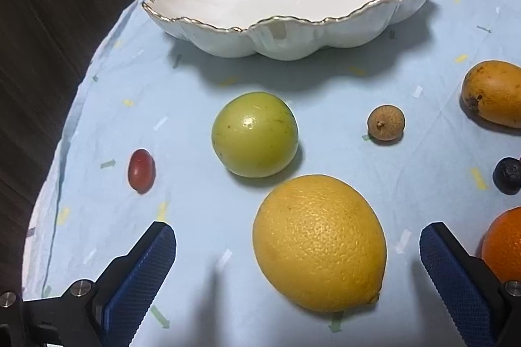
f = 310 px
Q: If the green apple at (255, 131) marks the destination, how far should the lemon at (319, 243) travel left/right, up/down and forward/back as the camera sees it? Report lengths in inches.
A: 1.1 in left, 1.6 in up, 1.9 in forward
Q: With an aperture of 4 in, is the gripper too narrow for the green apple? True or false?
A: false
